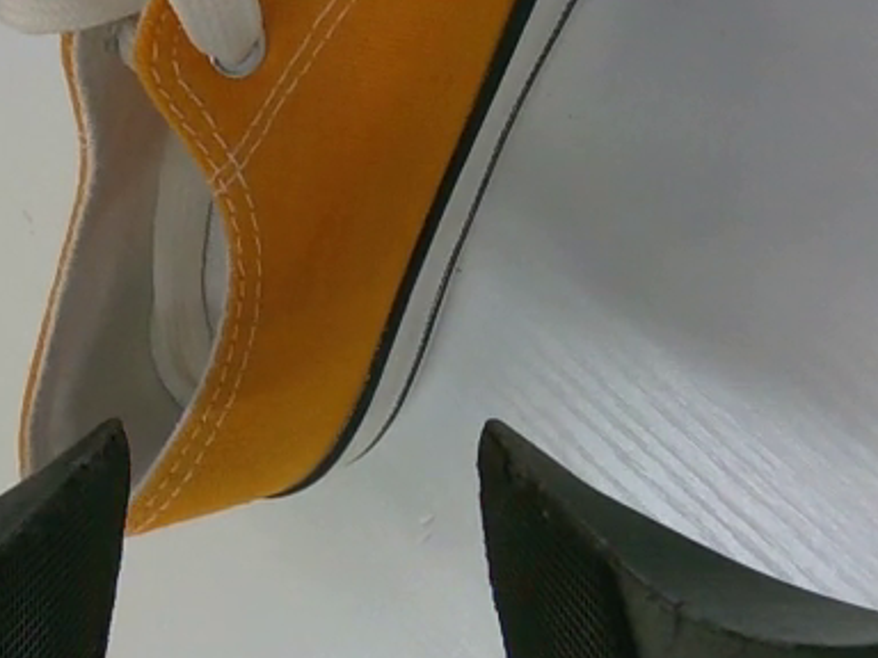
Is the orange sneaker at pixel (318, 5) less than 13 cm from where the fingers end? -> Yes
